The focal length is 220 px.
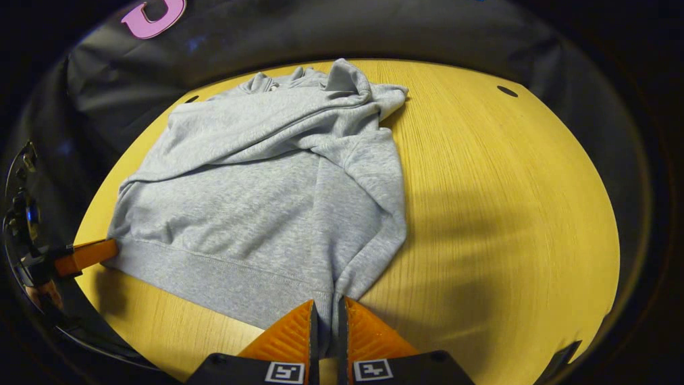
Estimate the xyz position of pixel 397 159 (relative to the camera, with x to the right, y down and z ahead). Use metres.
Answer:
(0.054, -0.037, 0.207)

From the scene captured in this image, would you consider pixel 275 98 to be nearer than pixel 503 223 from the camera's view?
No

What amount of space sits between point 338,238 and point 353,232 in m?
0.01

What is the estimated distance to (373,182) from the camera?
191 millimetres

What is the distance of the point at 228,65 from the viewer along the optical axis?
49.5 cm

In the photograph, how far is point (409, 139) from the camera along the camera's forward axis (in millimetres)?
249

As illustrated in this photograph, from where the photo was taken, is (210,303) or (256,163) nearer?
(210,303)

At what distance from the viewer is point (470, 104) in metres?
0.30

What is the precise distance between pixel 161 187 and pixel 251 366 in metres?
0.31

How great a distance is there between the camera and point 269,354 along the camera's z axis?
6.6cm

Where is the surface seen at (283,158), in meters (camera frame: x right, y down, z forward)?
(-0.066, -0.045, 0.238)

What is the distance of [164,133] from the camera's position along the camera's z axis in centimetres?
31.3

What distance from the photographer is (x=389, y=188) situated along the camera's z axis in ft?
0.61

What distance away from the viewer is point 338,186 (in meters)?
0.20

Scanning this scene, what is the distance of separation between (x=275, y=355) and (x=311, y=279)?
77mm

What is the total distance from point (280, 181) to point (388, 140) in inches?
4.78

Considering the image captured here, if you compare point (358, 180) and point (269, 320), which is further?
point (358, 180)

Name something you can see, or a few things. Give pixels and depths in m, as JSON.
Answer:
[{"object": "table", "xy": [499, 221], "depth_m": 0.168}]
